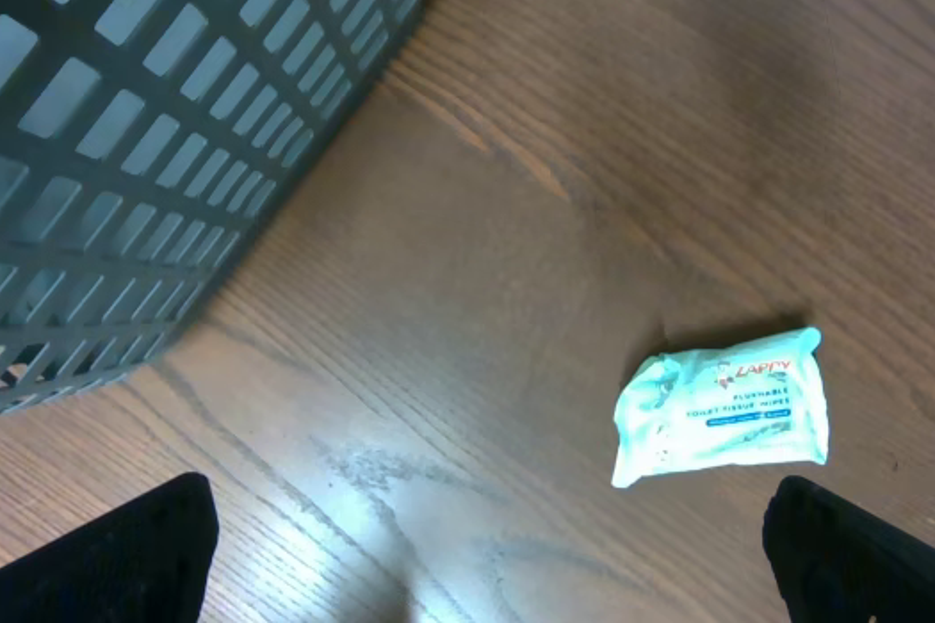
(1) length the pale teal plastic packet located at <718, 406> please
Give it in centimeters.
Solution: about 12.0 cm
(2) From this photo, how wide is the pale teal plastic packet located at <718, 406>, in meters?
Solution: about 0.065 m
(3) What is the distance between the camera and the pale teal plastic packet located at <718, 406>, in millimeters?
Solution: about 337 mm
